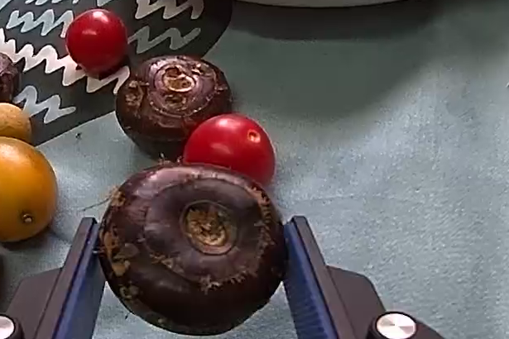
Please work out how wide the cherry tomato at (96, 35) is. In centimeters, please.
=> 2.8 centimeters
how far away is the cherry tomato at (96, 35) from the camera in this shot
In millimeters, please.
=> 225 millimeters
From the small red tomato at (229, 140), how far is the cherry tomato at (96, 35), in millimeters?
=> 95 millimeters
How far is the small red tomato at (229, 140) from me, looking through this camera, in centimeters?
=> 16.0 centimeters
